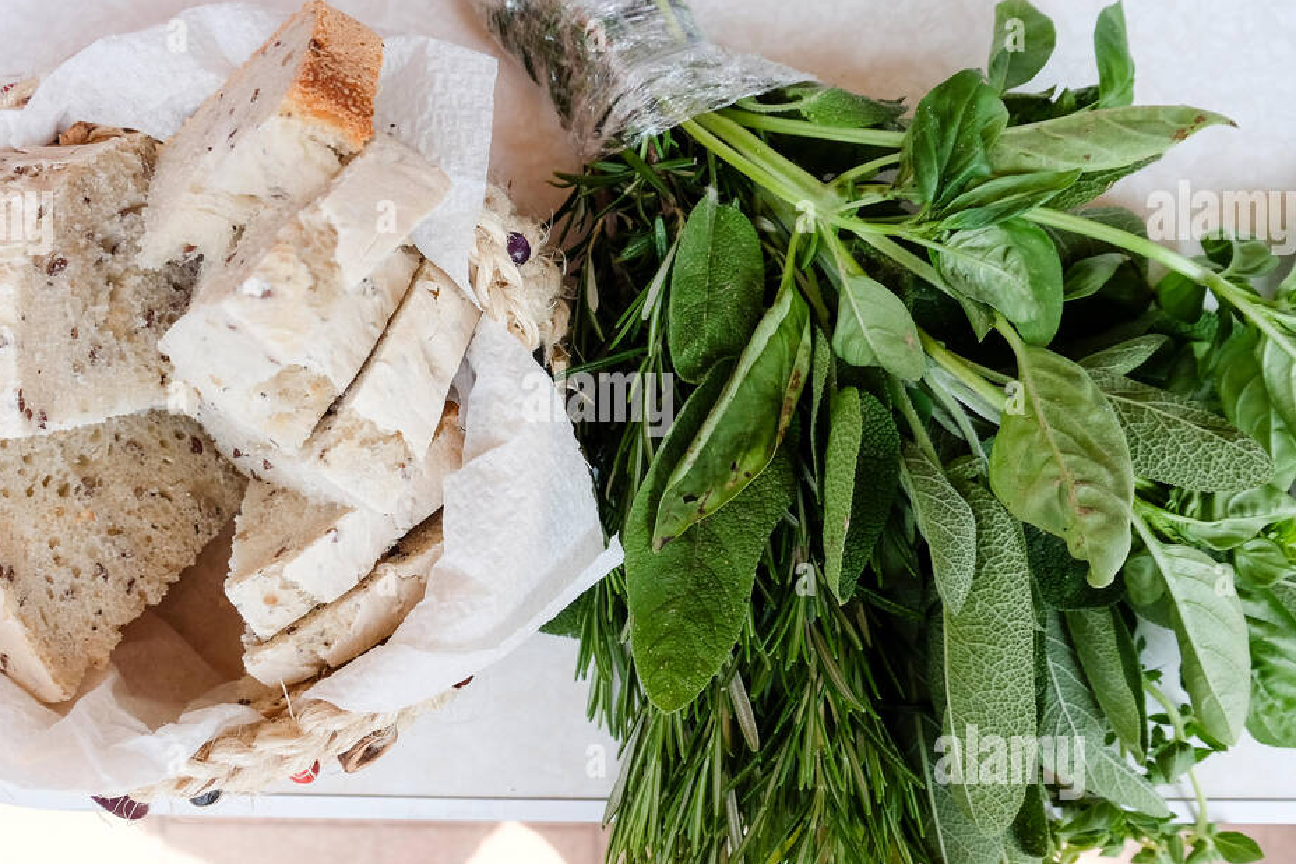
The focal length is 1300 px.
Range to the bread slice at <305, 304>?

35.7 centimetres

